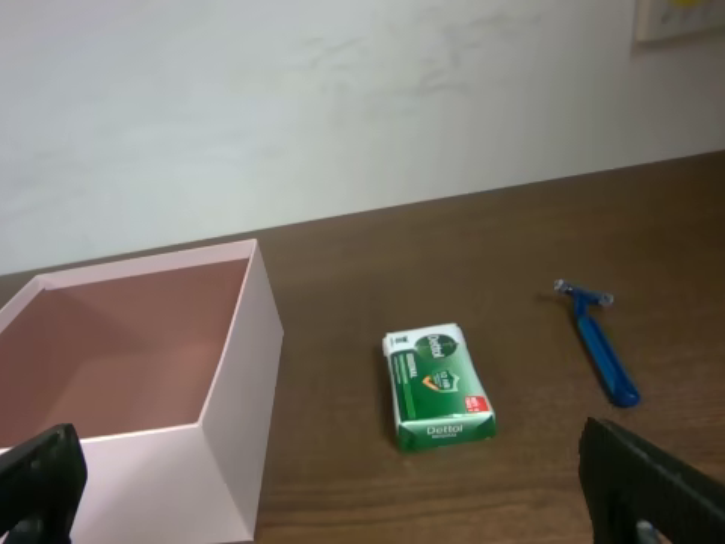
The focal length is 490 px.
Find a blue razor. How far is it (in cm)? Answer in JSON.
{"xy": [620, 387], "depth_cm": 29.6}
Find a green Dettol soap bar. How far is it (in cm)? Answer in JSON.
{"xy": [441, 405], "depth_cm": 28.9}
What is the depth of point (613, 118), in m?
0.572
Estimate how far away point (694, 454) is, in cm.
25.9
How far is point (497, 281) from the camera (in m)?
0.436
